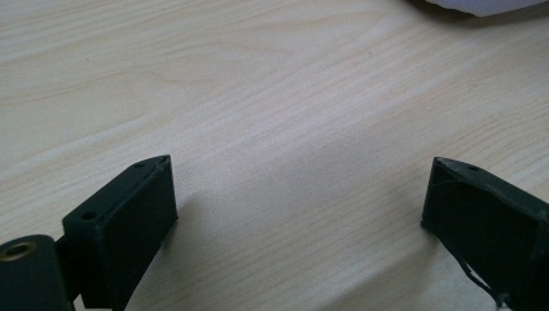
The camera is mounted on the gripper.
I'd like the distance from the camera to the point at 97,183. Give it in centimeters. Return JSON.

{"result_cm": 10.8}

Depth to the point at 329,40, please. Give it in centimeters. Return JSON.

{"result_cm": 14.1}

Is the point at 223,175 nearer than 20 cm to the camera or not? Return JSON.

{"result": true}

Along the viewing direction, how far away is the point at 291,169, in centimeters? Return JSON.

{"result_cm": 11.0}

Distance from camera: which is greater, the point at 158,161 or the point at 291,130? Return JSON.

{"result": "point at 291,130"}

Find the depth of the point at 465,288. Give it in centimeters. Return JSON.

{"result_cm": 9.0}

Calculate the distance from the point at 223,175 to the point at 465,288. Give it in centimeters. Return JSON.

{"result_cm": 9.1}

